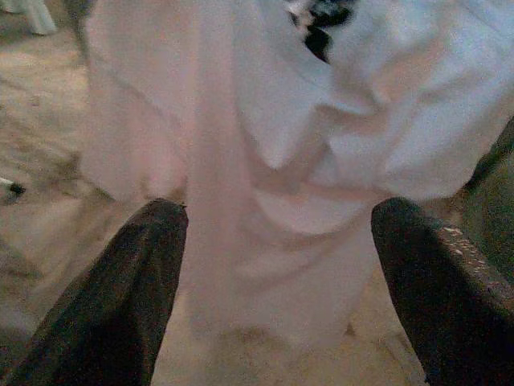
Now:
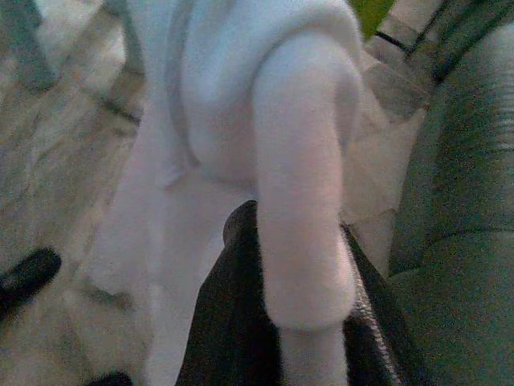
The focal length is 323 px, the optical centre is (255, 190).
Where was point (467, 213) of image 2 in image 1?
out of view
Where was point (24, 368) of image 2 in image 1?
out of view
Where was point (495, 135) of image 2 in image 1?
out of view
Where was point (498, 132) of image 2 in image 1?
out of view
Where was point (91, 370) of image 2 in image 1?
out of view
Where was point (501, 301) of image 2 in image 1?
out of view
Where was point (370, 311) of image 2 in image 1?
on the gripper
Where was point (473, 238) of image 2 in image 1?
out of view
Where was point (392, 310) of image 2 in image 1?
on the gripper
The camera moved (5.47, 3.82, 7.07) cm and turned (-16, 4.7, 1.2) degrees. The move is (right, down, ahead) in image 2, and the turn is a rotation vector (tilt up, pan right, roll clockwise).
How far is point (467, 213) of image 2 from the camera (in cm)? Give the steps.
Match in image 1: out of view, so can't triangulate
Depth ≈ 51.6 cm
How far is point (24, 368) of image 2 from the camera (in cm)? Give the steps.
Match in image 1: out of view, so can't triangulate
Depth ≈ 57.8 cm
